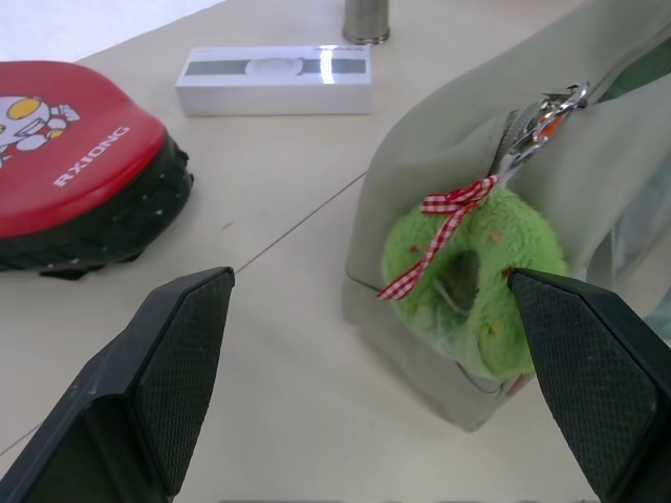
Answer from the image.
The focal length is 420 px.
- Which one is less deep in the scene, the point at x=105, y=356 or the point at x=459, y=206? Format: JSON
- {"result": "point at x=105, y=356"}
- Which would the camera see as farther away: the point at x=101, y=241 or the red checked ribbon at x=447, y=226? Format: JSON
- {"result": "point at x=101, y=241"}
- How far away does the point at x=600, y=433 sit from the point where this was shot in cm? Format: JSON
- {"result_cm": 7}
- If you measured straight from the point at x=176, y=123 to the point at x=459, y=206 with a ruler, what would you get in cm? Format: JSON
- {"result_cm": 37}
- Compute the depth difference, the point at x=176, y=123 minus the point at x=199, y=332. Answer in cm. Format: JSON
- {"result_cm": 33}
- In three-dimensional space, how far apart are the point at x=105, y=356 and the point at x=101, y=241 in cm? Format: JSON
- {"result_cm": 23}
